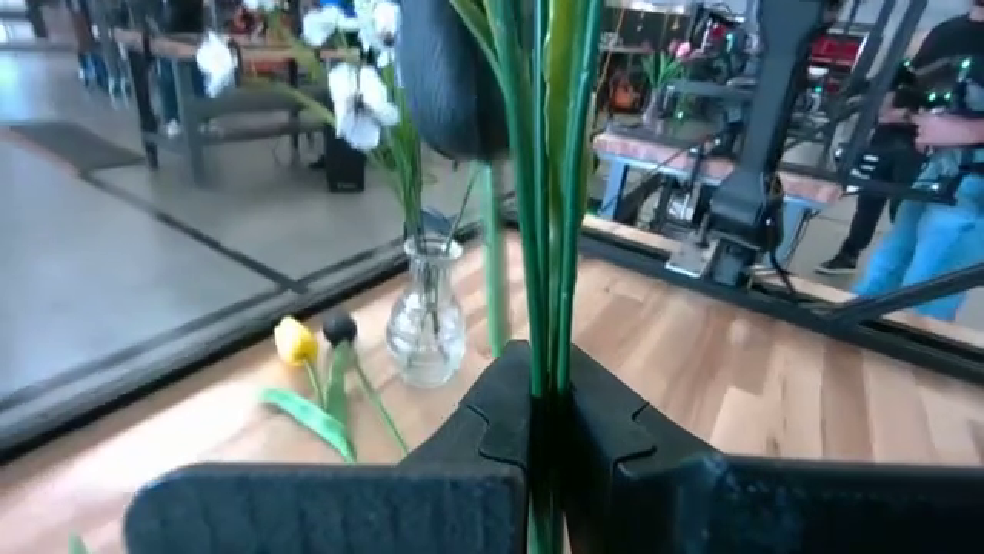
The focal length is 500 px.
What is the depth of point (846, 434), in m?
0.478
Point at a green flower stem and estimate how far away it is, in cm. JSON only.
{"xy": [343, 351], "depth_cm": 48.1}
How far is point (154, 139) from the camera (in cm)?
341.1
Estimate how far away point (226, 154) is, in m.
3.841
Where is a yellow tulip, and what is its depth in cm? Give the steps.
Pixel: (295, 340)
Opposite edges: (295, 320), (295, 365)
Apparent size = 365 - 320 = 45 px
True size ≈ 4.2 cm
Distance from the camera = focal length * true size / apparent size = 500 * 4.2 / 45 = 46.7 cm
